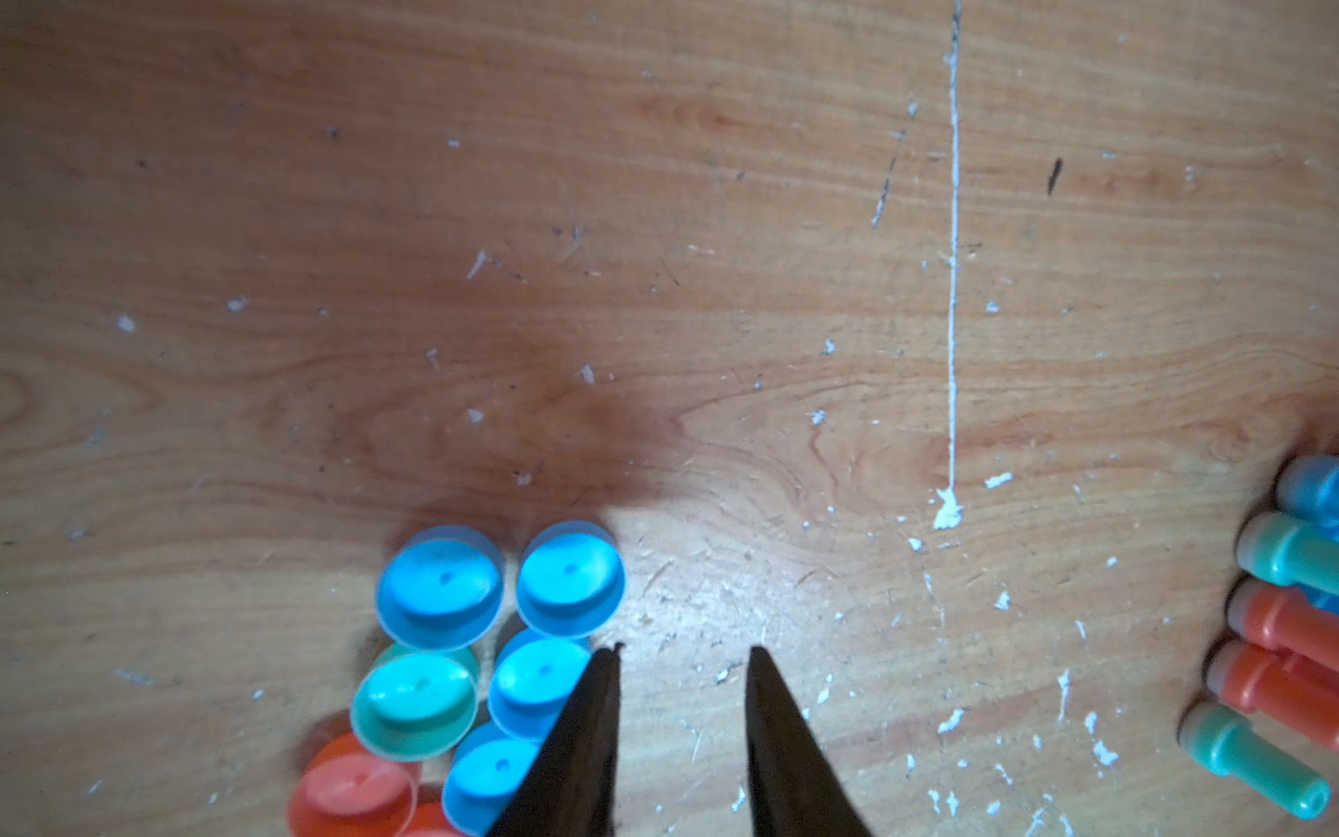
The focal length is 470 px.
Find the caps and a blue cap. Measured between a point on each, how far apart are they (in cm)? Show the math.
Caps: at (463, 653), depth: about 11.5 cm
Blue cap: at (537, 684), depth: about 12.1 cm
Offset across the image: about 1.9 cm
Depth offset = 12.1 - 11.5 = 0.6 cm
Total distance = sqrt(offset across the image^2 + depth offset^2) = sqrt(1.9^2 + 0.6^2) = 2.0 cm
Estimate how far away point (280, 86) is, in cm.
8.9
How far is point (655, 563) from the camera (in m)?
0.126
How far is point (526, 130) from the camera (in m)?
0.101
